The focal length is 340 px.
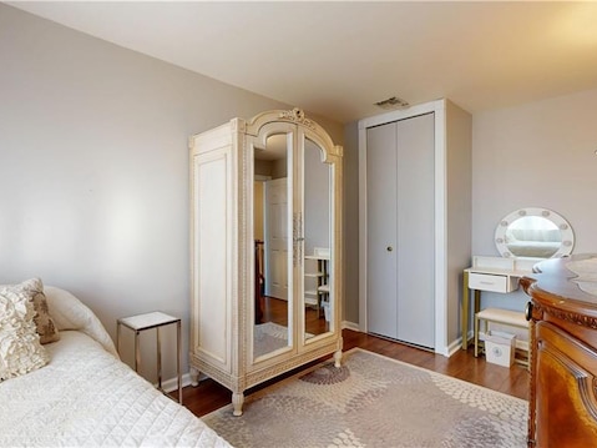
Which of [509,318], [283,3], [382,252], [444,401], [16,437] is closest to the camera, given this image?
[16,437]

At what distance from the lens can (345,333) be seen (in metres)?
3.78

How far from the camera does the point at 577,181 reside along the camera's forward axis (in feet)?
10.6

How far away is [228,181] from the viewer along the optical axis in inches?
83.7

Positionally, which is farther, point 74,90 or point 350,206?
point 350,206

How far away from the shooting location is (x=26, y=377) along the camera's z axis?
1.15m

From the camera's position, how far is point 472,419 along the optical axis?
7.08 ft

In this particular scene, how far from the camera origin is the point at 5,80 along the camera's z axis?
1688 millimetres

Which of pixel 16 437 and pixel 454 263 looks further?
pixel 454 263

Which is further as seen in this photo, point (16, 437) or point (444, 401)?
point (444, 401)

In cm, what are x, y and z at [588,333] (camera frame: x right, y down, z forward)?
(68, 26, 86)

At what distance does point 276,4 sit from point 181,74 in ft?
3.28

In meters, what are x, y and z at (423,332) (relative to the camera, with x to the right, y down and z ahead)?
(1.20, 1.06, 3.40)

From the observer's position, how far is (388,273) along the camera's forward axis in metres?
3.67

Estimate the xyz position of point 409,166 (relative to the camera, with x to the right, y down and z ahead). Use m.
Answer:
(1.10, -0.58, 3.49)

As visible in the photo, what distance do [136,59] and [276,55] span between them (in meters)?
0.94

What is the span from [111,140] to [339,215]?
1.80 meters

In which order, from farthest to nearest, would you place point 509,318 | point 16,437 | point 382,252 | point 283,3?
point 382,252
point 509,318
point 283,3
point 16,437

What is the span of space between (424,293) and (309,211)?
1.58m

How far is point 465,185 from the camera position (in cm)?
360

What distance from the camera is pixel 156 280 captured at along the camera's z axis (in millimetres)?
2309

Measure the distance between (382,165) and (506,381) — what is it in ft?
7.19

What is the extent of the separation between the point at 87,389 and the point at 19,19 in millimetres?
1968
